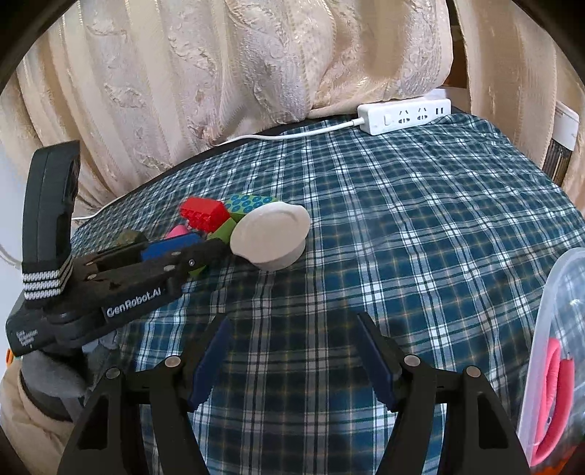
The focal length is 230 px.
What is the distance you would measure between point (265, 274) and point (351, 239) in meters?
0.073

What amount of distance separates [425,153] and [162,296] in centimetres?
31.2

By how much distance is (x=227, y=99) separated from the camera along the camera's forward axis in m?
0.309

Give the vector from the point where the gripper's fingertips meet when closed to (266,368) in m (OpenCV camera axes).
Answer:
(-0.018, 0.033, 0.000)

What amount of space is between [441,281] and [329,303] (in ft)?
0.262

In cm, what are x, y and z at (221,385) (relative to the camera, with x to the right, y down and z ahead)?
(-4.8, 8.4, 12.7)

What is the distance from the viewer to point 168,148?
0.397 metres

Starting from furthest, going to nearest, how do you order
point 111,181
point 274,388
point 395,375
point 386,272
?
point 111,181 → point 386,272 → point 274,388 → point 395,375

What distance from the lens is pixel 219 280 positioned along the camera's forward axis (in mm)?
185

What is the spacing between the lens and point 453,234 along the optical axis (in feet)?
0.478

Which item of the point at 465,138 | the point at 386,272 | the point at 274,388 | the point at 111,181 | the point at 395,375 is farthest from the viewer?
the point at 111,181

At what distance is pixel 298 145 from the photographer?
1.025ft

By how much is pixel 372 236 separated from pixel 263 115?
0.317 meters

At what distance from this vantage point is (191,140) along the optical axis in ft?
1.274

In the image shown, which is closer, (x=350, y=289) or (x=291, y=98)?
(x=350, y=289)

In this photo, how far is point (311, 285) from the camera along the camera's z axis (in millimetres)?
158

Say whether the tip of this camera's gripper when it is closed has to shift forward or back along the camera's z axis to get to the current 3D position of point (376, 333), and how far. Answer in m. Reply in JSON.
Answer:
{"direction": "back", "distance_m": 0.039}

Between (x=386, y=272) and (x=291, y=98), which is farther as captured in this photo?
(x=291, y=98)

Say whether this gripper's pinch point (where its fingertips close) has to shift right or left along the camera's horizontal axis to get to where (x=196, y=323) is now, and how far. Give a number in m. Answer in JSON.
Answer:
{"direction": "left", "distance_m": 0.079}

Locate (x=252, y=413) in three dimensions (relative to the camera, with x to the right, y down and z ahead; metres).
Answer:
(-0.025, 0.094, 0.112)

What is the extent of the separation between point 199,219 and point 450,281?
0.734 feet

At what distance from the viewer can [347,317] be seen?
0.136 m

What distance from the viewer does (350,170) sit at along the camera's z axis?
23.3cm

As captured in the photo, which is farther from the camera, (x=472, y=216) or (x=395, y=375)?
(x=472, y=216)

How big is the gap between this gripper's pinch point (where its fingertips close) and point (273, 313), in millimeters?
28

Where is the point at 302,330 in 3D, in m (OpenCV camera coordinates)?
(0.006, 0.046, 0.139)

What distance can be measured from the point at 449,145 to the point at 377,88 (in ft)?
0.433
